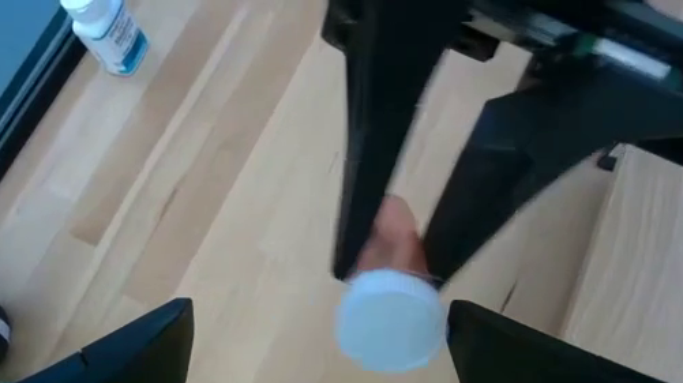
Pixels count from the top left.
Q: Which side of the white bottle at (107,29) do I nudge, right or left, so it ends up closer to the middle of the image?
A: Left
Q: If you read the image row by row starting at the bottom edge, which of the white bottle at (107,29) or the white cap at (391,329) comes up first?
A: The white cap
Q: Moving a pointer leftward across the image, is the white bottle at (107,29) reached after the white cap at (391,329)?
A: Yes
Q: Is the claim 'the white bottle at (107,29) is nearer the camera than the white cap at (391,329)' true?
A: No
